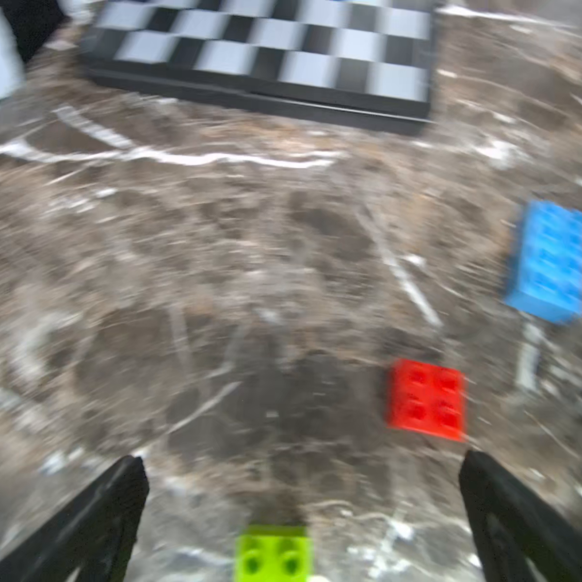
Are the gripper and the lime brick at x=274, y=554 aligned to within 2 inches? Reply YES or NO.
NO
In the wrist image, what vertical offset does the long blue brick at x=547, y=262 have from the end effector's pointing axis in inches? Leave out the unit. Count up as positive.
0.5
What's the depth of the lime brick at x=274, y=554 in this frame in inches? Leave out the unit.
5.4
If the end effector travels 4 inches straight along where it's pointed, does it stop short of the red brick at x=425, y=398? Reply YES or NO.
NO
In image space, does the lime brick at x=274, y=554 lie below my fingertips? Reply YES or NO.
YES
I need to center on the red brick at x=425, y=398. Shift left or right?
right
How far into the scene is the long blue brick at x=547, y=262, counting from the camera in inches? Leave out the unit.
7.4
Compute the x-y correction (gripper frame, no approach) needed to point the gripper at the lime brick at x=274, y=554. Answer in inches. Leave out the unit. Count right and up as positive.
(-0.4, -2.8)
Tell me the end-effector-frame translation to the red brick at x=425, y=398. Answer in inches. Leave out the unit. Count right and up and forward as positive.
(2.5, -1.3, 2.3)
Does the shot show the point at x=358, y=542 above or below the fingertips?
below
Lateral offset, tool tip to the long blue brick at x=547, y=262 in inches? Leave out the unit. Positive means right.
5.6
